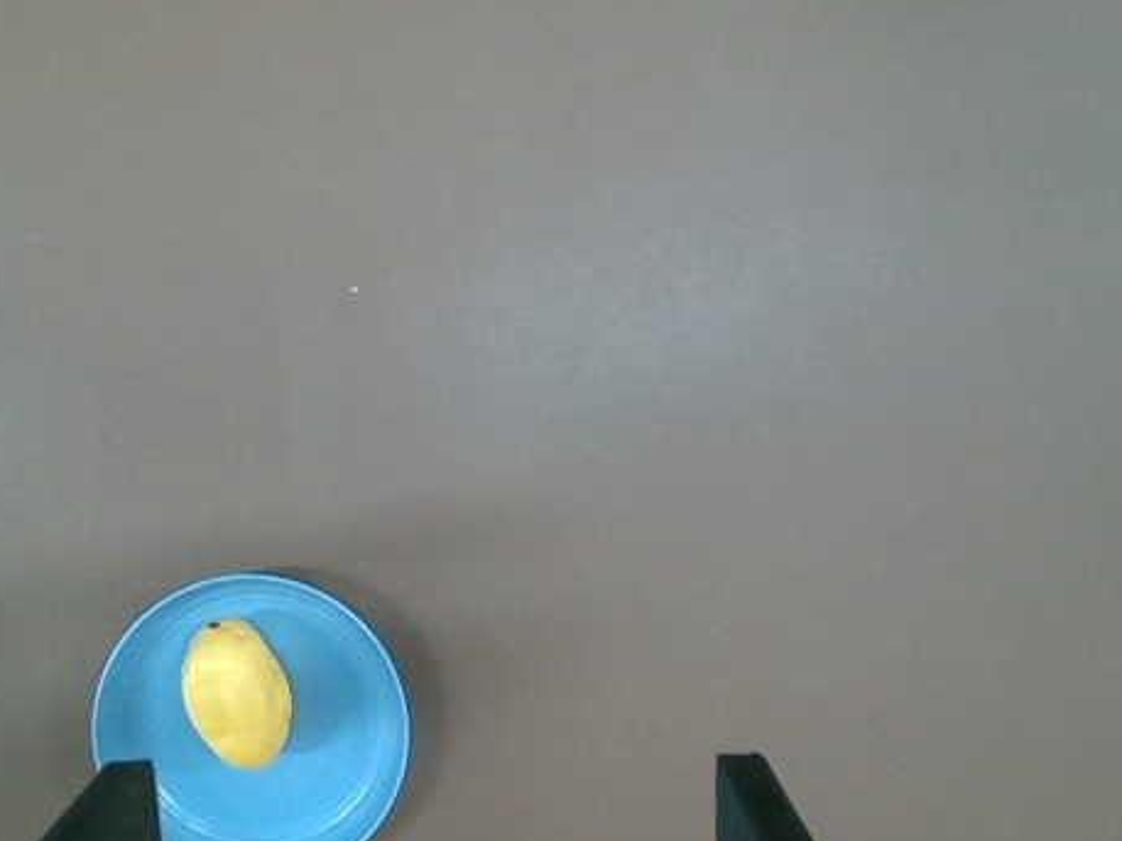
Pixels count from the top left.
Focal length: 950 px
Prompt: The potato at <238, 695> width?
[1] 2.5 in
[2] 4.1 in
Response: [1]

Prompt: Longest visible extent of the potato at <238, 695>?
[1] 0.4 in
[2] 3.6 in
[3] 1.7 in
[4] 0.8 in
Response: [2]

Prompt: Length of the straight line joining the plate at <336, 783> and the potato at <238, 695>?
[1] 1.8 in
[2] 3.8 in
[3] 2.6 in
Response: [2]

Prompt: Looking at this photo, what's the depth of the plate at <336, 783>?
[1] 23.9 in
[2] 16.4 in
[3] 11.2 in
[4] 7.7 in
Response: [1]

